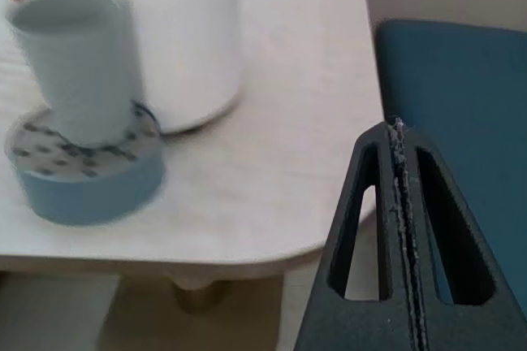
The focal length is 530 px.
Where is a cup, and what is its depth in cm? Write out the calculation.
Pixel: (88, 100)
Edge pixels: (35, 75), (137, 58)
Size in pixels = √((137 - 35)² + (75 - 58)²) = 103 px
Real size ≈ 7.9 cm
Depth = focal length × real size / size in pixels = 530 × 7.9 / 103 = 40.7 cm
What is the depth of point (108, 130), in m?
0.44
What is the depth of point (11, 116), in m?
0.54
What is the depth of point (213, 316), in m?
1.22
